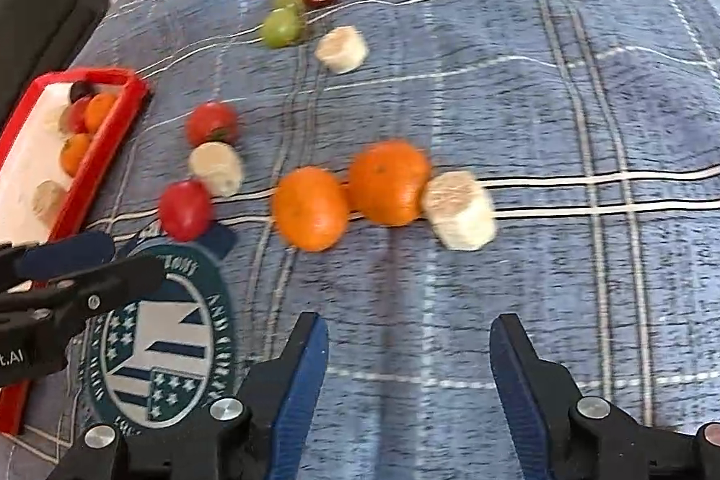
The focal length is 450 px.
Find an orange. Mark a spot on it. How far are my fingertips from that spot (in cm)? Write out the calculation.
Where the fingertips would meet: pixel (409, 332), depth ~ 12.9 cm
Orange: pixel (388, 177), depth ~ 17.7 cm
Forward = object depth - fingertip depth = 17.7 - 12.9 = 4.8 cm
Right of the fingertips ~ -0.8 cm
Down from the fingertips ~ -5.0 cm
Distance = sqrt(forward**2 + right**2 + down**2) = sqrt(4.8**2 + (-0.8)**2 + (-5.0)**2) = 7.0 cm
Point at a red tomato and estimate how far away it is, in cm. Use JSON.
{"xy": [212, 121], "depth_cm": 23.4}
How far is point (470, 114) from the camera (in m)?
0.213
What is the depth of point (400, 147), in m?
0.184
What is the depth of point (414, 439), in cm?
15.0
